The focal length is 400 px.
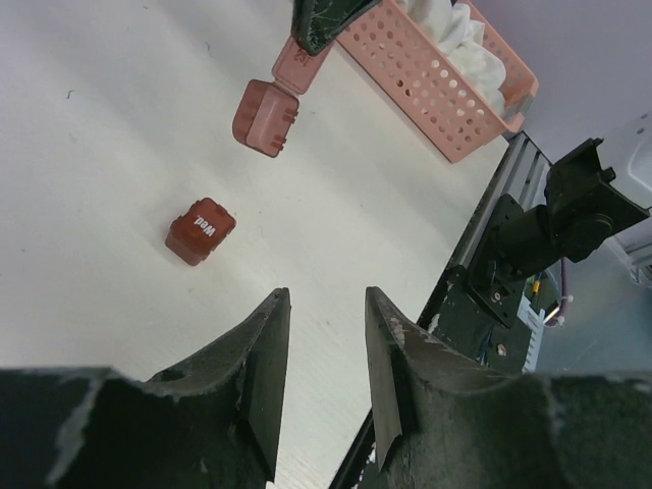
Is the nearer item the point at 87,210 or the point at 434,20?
the point at 87,210

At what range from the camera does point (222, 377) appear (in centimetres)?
7.1

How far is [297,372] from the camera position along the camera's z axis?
268 mm

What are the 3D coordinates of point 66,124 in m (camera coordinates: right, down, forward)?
(-0.173, -0.078, 0.257)

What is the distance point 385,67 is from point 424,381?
469 millimetres

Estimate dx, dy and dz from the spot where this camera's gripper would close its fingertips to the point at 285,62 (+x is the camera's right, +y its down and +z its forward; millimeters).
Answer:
(-23, -119, 68)

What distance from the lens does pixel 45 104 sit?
0.26 m

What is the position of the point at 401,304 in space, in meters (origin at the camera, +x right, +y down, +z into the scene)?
(0.061, 0.053, 0.348)

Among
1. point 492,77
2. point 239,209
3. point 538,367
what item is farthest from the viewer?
point 492,77

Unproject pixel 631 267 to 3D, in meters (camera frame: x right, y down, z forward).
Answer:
(0.509, 0.040, 0.669)

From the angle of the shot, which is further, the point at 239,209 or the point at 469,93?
the point at 469,93

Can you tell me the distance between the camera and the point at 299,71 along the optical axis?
22.4 centimetres

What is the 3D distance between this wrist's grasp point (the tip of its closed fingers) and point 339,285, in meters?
0.17

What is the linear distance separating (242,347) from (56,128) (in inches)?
9.65

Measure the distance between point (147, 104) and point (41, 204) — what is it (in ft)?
0.36

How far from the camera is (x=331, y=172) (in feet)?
1.23

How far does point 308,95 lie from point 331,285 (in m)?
0.21

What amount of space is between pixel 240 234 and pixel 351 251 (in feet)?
0.33

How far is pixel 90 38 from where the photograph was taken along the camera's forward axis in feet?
0.97

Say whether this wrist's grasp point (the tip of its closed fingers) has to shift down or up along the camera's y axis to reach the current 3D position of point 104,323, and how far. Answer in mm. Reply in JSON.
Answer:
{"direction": "down", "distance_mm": 25}

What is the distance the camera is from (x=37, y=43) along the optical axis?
270 millimetres

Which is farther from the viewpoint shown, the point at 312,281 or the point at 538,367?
the point at 538,367

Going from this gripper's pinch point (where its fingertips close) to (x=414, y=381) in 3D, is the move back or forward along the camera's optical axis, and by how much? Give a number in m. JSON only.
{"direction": "back", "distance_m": 0.083}

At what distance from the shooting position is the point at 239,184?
31.1 cm

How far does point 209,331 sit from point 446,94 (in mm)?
373

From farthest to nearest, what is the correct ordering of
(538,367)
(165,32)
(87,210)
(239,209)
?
(538,367) > (165,32) > (239,209) > (87,210)

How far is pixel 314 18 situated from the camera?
0.20 m
